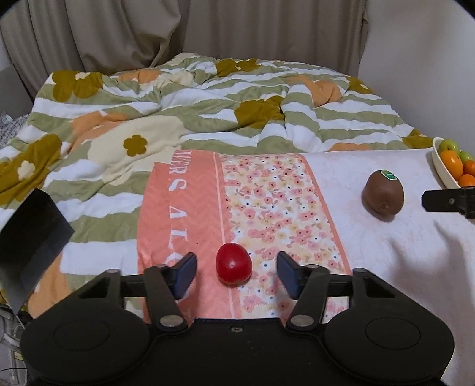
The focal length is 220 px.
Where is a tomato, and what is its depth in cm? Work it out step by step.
Pixel: (234, 265)
Opposite edges: (215, 265), (252, 265)
Size in pixels = 252 − 215 = 37 px
Real size ≈ 3.0 cm
Depth = focal length × real size / size in pixels = 220 × 3.0 / 37 = 17.8 cm
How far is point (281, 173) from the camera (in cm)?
25.9
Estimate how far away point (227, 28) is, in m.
0.955
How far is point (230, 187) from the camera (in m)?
0.244
